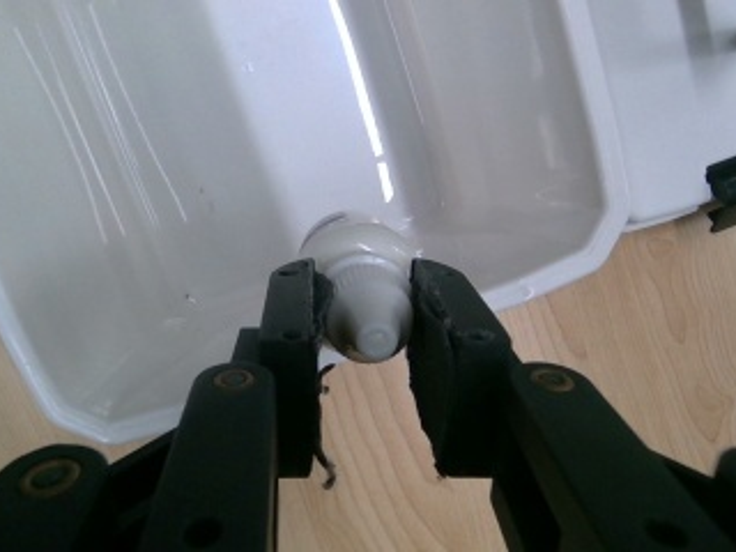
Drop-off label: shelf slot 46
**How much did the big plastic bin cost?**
Can't tell from the photo

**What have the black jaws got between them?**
A small whitish bottle or tube with a ridged, tapered cap

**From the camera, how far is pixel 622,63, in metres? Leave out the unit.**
0.241

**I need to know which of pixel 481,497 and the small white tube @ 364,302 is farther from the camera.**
pixel 481,497

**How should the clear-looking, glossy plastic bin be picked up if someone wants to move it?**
Lift it by its rim, keeping it level

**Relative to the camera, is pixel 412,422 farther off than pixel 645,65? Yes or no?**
yes

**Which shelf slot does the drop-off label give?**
Slot 46

